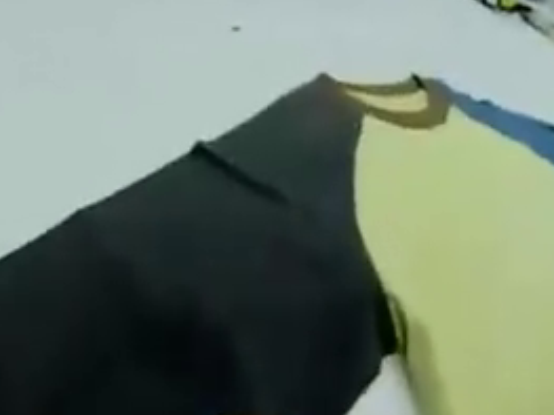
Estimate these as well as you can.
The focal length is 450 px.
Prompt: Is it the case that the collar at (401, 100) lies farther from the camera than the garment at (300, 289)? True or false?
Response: True.

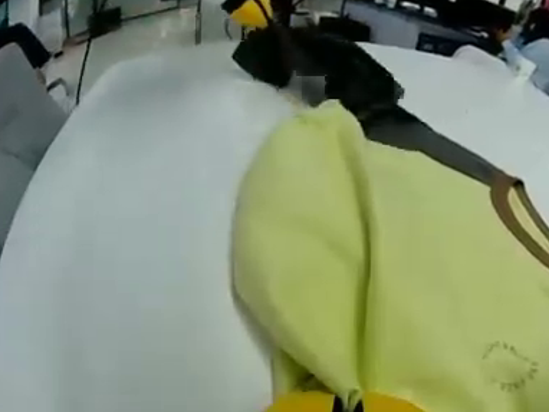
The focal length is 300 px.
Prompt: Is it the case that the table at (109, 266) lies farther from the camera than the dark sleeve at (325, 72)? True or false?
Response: False.

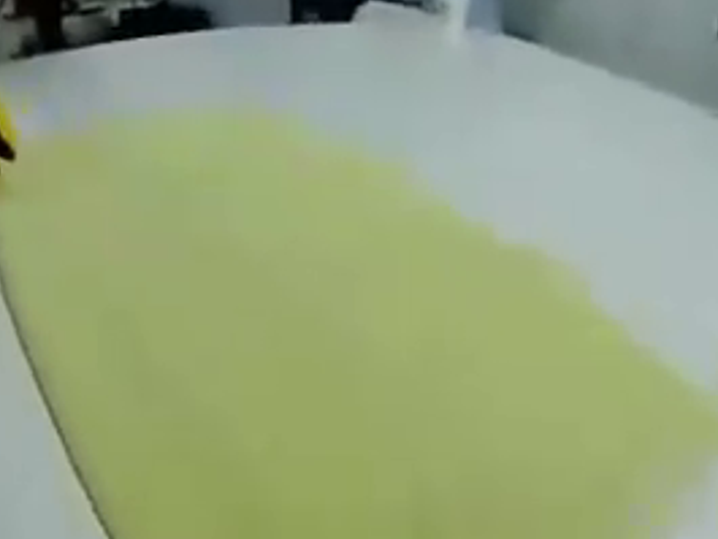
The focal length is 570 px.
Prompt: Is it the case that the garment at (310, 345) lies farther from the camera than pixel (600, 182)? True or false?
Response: False.

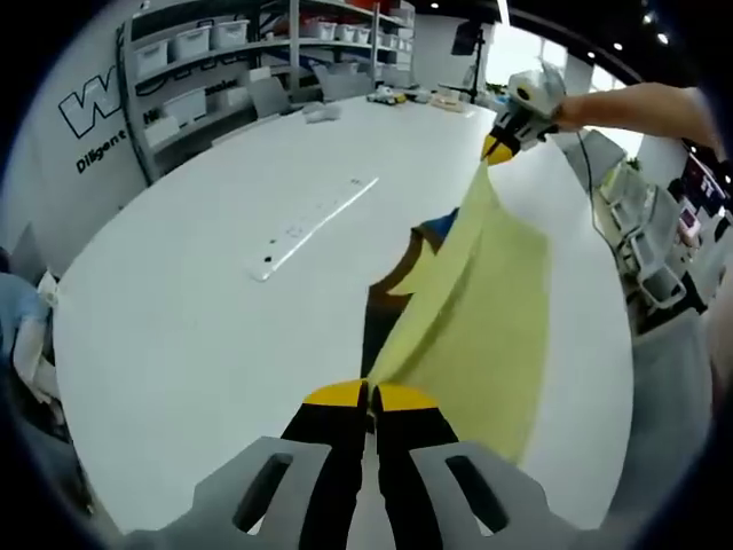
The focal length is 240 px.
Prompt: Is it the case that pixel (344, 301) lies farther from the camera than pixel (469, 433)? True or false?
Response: True.

